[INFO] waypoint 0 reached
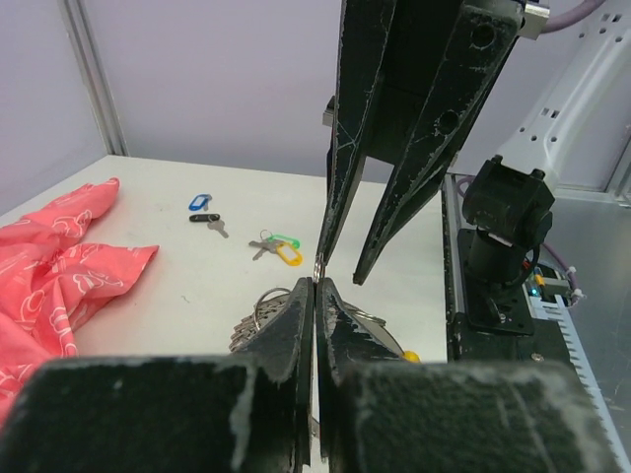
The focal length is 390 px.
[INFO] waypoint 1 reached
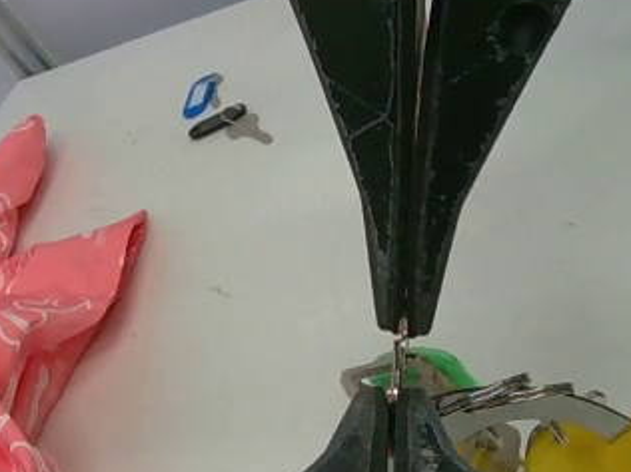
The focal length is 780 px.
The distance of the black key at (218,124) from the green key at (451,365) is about 44.1cm.
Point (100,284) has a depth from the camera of 46.9cm.
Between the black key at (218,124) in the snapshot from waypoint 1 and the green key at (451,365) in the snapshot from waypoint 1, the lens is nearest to the green key.
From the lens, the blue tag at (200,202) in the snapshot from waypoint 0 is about 65.1cm away.
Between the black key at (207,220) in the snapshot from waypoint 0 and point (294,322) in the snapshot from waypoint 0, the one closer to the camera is point (294,322) in the snapshot from waypoint 0.
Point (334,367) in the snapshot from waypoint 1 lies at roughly 36.7cm from the camera.
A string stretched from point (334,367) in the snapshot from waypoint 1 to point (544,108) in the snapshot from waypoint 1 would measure 18.8cm.
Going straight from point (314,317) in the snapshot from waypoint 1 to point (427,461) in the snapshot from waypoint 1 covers 29.8cm.
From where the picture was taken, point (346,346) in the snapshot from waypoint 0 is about 8.2cm away.
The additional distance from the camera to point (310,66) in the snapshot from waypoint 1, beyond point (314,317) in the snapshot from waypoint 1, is 19.1cm.
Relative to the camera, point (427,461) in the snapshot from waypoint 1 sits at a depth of 10.0cm.
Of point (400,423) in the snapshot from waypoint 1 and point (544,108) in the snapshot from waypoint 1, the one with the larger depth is point (544,108) in the snapshot from waypoint 1.
